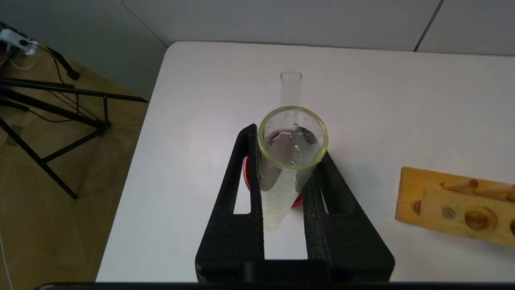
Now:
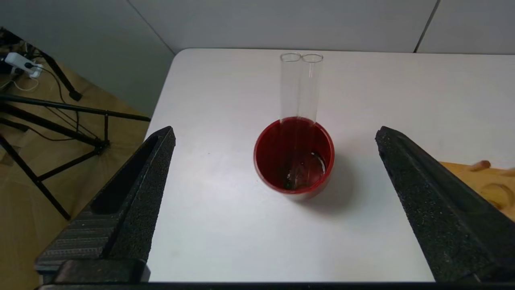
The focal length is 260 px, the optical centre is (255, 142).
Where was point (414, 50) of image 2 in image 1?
[415, 49]
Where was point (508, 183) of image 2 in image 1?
[494, 204]
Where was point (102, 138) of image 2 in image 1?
[102, 119]
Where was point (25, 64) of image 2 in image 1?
[20, 41]
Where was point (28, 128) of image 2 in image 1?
[28, 110]
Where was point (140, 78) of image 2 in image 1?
[135, 66]
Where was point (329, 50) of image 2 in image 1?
[325, 46]
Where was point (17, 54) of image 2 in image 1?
[10, 31]
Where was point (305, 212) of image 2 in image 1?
[296, 215]
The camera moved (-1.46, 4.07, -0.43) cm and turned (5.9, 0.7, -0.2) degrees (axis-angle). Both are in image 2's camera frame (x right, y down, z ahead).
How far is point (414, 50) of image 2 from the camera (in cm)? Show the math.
Match in image 1: (415, 49)
Lens distortion: small
With the camera's turn undone = (415, 49) rotated by (-5.9, -0.7, 0.2) degrees = (406, 79)
Parallax in y = 79 − 50 = 29 px
Pixels from centre = 79 − 142 = -63 px
Depth = (focal length × move down − pixels from centre × move ahead) ÷ parallax = (260 × 4.07 − (-63) × (-0.43)) ÷ 29 = (1058.2 − 27.09) ÷ 29 = 1031.11 ÷ 29 = 35.6 cm
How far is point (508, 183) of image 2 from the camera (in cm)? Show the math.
Match in image 1: (494, 204)
Lens distortion: small
With the camera's turn undone = (494, 204) rotated by (-5.9, -0.7, 0.2) degrees = (495, 233)
Parallax in y = 233 − 183 = 50 px
Pixels from centre = 233 − 142 = 91 px
Depth = (focal length × move down − pixels from centre × move ahead) ÷ parallax = (260 × 4.07 − 91 × (-0.43)) ÷ 50 = (1058.2 − (-39.13)) ÷ 50 = 1097.33 ÷ 50 = 21.9 cm
